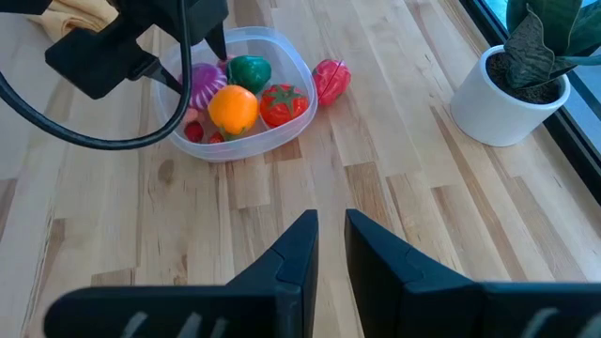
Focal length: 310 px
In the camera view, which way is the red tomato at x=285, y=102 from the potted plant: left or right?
Left
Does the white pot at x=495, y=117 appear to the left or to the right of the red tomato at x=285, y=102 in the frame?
Right
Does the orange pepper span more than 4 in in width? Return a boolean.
False
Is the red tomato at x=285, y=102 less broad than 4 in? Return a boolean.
True
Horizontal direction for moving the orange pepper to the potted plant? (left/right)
Right
